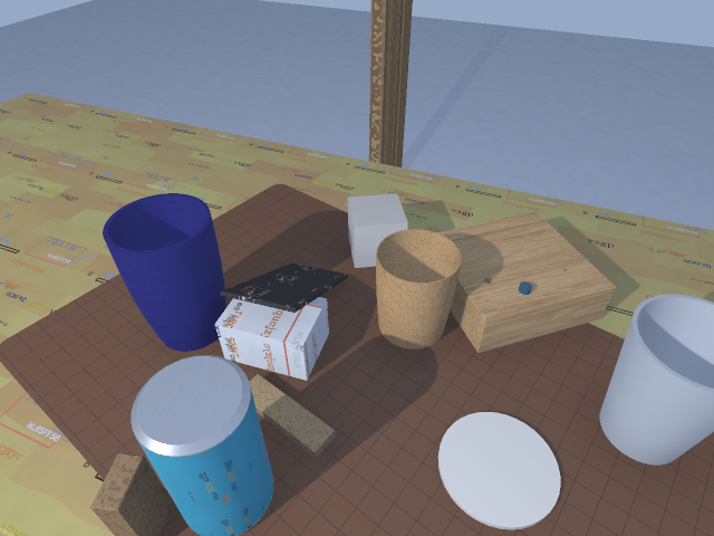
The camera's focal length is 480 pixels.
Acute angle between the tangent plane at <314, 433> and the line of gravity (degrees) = 90 deg
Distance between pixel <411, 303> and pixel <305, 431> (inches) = 5.3 in
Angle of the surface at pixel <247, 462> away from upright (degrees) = 0 deg
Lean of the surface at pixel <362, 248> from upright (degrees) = 0 deg
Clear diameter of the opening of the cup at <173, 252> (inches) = 3.0 in
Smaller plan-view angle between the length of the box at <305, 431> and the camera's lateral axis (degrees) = 38 deg
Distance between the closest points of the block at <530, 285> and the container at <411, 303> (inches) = 0.4 in
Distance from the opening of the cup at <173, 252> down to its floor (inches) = 4.9 in
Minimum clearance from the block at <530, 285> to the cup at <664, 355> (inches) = 2.9 in
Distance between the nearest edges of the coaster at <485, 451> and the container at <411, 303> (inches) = 3.1 in
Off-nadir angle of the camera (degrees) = 49 deg
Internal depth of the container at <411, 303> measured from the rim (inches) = 3.2 in
